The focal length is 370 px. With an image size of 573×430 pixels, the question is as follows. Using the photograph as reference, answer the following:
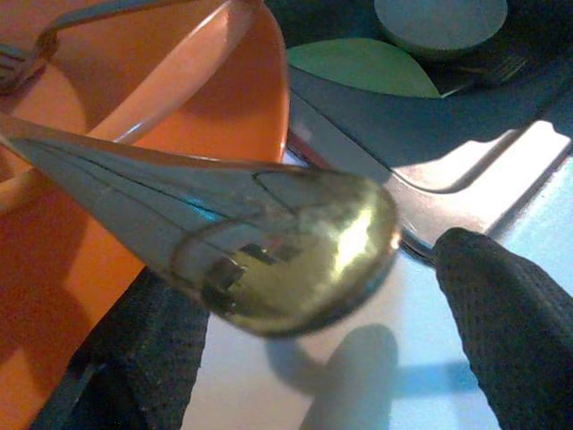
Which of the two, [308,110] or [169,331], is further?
[308,110]

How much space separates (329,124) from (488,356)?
11.3 centimetres

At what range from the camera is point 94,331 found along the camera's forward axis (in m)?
0.062

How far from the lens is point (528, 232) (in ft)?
0.485

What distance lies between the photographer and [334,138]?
155 millimetres

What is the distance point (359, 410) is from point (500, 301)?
0.064 meters

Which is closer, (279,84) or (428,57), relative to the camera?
(279,84)

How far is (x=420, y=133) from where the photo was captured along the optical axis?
0.163m

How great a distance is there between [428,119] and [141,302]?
15.0 cm

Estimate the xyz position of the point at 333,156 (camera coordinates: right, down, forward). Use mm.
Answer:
(18, -27, 151)

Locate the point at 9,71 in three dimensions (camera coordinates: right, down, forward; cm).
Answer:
(-11.1, -6.0, 14.3)

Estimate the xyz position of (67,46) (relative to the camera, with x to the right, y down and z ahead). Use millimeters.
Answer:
(-93, -74, 150)

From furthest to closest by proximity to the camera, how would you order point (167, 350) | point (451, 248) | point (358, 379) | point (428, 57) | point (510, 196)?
1. point (428, 57)
2. point (510, 196)
3. point (358, 379)
4. point (451, 248)
5. point (167, 350)

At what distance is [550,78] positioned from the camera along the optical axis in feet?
0.604

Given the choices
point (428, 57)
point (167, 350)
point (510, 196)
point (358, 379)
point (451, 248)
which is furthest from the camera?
point (428, 57)

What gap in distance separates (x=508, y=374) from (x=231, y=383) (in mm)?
77

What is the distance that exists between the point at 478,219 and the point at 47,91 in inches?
7.07

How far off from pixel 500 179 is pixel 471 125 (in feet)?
0.106

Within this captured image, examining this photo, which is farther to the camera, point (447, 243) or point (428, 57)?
point (428, 57)

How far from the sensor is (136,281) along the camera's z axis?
7.1cm

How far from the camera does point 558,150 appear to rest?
6.23 inches

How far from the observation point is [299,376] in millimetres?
116

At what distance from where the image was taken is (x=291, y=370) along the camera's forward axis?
0.116 metres
